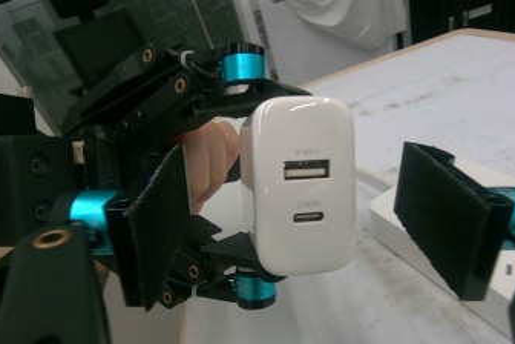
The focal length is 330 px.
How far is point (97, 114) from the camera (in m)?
0.15
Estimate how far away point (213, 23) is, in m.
1.73
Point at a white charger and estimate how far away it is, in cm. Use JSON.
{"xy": [296, 134], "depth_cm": 8.8}
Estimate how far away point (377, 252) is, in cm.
24.3
